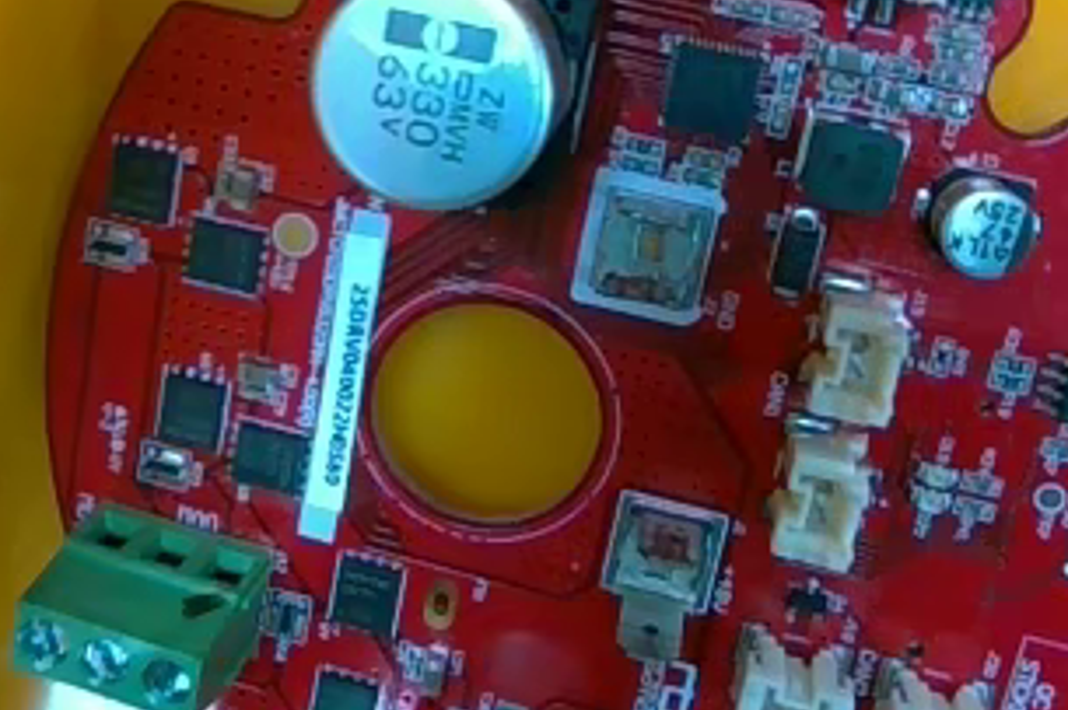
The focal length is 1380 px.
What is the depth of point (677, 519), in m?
0.11
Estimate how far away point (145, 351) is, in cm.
11.4
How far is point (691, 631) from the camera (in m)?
0.11
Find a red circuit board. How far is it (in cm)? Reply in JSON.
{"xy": [978, 515], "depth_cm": 10.3}
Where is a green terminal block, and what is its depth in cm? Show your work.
Position in the image: (138, 610)
Opposite edges: (43, 577), (253, 647)
Size in the image = sqrt((253 - 43)^2 + (647 - 577)^2) = 221 px
Real size ≈ 1.8 cm
Depth = focal length * real size / size in the image = 1380 * 1.8 / 221 = 11.2 cm
